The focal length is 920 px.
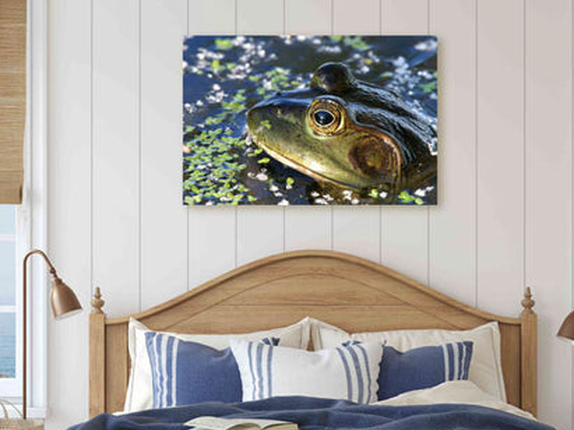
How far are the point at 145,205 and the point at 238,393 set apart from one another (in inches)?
42.6

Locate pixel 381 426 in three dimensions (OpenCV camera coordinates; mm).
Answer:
(296, 660, 2834)

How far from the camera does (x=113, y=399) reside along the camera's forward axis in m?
4.12

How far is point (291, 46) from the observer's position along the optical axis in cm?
424

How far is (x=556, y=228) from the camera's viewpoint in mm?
4190

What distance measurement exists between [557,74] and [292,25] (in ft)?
4.08

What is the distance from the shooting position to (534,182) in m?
4.21

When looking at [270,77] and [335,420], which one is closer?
[335,420]

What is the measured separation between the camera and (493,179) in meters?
4.21

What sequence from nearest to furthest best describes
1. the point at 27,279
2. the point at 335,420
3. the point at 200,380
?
the point at 335,420, the point at 200,380, the point at 27,279

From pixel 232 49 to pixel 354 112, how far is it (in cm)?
63

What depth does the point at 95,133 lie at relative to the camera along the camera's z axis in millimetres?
4268

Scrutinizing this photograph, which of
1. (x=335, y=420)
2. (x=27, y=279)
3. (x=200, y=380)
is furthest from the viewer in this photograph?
(x=27, y=279)

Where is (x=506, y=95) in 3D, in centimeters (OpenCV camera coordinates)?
(101, -55, 422)

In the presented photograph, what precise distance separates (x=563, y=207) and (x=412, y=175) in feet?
2.33

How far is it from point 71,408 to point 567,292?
234 centimetres

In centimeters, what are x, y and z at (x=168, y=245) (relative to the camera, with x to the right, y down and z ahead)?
(-55, 14, 424)

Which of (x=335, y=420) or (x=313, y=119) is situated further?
(x=313, y=119)

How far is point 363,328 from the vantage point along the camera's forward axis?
411 centimetres

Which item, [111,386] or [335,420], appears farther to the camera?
[111,386]

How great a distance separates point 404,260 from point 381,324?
32 cm

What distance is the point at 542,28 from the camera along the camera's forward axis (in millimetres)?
4230

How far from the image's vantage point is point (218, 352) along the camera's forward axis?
378 centimetres
